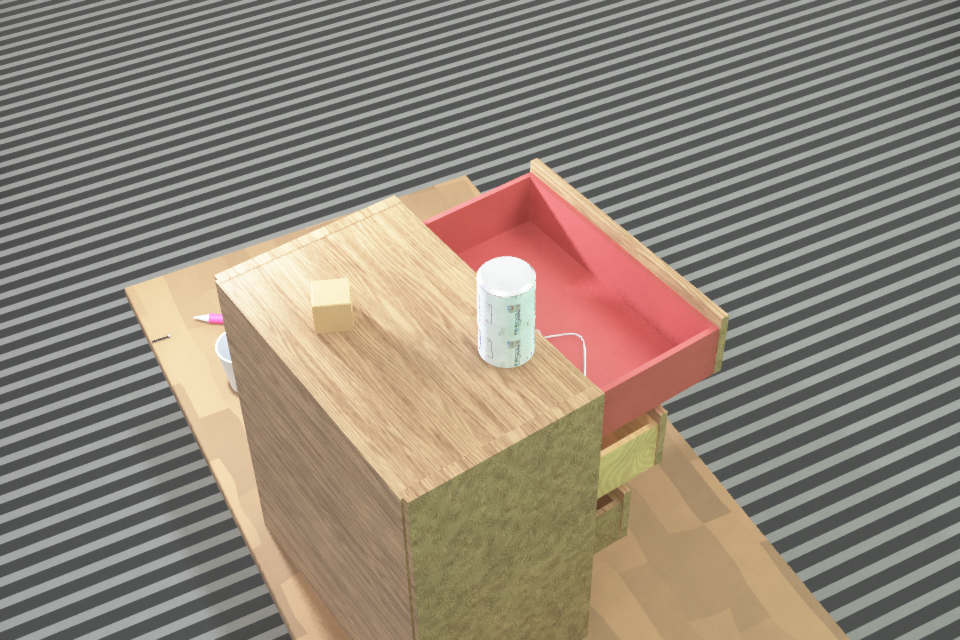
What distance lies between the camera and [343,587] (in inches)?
71.25

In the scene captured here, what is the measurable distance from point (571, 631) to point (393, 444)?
508 mm

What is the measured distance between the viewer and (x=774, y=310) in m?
3.36

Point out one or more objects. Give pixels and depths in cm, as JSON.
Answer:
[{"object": "cube", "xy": [332, 305], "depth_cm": 160.0}]

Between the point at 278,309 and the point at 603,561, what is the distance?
649mm

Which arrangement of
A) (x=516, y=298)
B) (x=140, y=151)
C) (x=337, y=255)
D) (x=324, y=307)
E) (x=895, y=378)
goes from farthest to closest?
(x=140, y=151) → (x=895, y=378) → (x=337, y=255) → (x=324, y=307) → (x=516, y=298)

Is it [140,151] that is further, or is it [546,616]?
[140,151]

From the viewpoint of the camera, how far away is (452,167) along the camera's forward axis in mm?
3792

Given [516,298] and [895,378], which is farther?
[895,378]

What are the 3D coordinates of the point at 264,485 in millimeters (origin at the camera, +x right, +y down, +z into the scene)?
(-306, 235, 1941)

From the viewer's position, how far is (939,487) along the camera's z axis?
296.0 cm

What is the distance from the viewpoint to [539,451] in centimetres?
154.2

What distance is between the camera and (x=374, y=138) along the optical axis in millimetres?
3893

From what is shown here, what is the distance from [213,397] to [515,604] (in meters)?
0.74

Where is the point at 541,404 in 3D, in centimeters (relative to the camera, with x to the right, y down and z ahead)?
(6.9, 9.5, 154.3)

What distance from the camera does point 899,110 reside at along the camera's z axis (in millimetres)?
3951

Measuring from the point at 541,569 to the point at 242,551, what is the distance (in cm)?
130.6

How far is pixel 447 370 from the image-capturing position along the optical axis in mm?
1584
